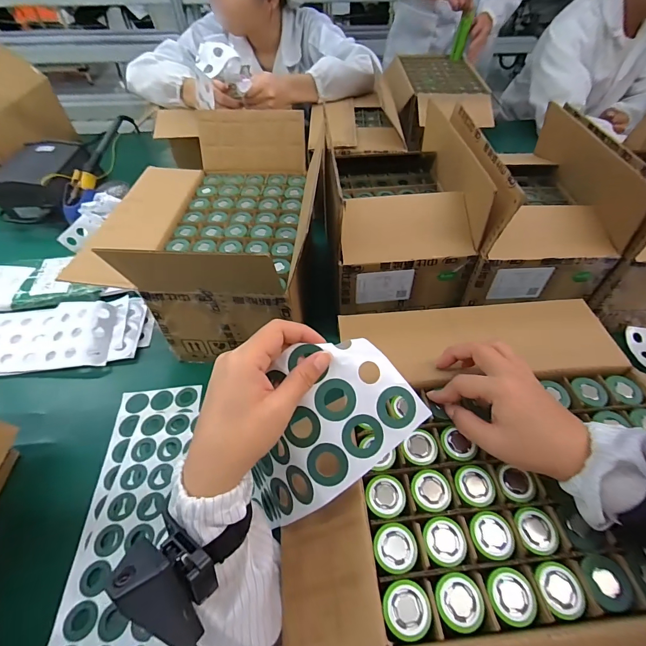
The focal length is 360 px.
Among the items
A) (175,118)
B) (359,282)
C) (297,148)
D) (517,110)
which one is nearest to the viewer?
(359,282)

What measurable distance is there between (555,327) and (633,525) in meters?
0.225

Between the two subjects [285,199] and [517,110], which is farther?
[517,110]

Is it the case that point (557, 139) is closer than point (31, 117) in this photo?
Yes

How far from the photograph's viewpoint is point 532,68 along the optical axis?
0.955m

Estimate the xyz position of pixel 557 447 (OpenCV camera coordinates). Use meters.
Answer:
(0.176, 0.093, 0.267)

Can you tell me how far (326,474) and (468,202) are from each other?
15.48 inches

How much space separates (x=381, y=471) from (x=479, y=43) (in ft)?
3.634

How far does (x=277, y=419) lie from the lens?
250 millimetres

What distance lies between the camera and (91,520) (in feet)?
1.446

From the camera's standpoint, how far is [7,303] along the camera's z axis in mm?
642

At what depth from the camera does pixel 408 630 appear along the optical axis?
0.247 meters

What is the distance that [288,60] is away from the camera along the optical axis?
94.3 centimetres

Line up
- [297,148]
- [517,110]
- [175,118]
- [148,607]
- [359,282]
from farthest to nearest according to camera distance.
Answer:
[517,110], [175,118], [297,148], [359,282], [148,607]

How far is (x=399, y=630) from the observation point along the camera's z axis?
24.6cm

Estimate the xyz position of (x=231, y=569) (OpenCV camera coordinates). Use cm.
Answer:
(-6.4, 17.6, 27.1)

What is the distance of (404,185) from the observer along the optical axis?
0.592m

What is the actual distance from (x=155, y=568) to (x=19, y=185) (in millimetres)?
850

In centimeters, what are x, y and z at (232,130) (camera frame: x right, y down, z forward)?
(-15.0, -32.6, 60.6)

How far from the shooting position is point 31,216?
2.632ft

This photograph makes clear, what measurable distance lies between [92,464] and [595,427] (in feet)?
1.809

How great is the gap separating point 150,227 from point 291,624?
0.499m

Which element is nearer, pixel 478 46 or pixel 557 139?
pixel 557 139
